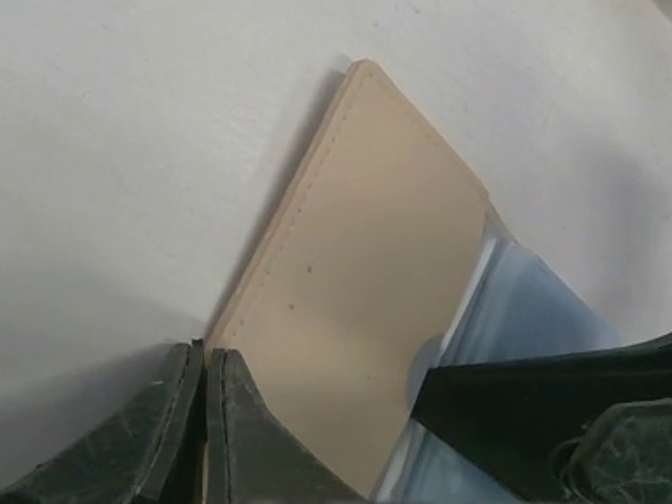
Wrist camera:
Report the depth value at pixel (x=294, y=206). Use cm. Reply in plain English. From where the picture was taken, pixel (x=294, y=206) is about 17cm away.
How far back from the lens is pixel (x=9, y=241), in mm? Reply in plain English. The distance from the camera to pixel (x=9, y=241) is 124mm.
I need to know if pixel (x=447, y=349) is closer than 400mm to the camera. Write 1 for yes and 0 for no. 1
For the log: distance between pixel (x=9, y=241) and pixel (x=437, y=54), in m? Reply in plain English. Measured in 3D, the distance from pixel (x=9, y=241) to pixel (x=437, y=54) is 0.13m.
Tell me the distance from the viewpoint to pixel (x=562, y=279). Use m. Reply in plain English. Along the camera's viewing axis, pixel (x=562, y=279) is 0.25m out.
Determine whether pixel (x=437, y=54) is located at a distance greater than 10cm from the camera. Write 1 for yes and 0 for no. 1
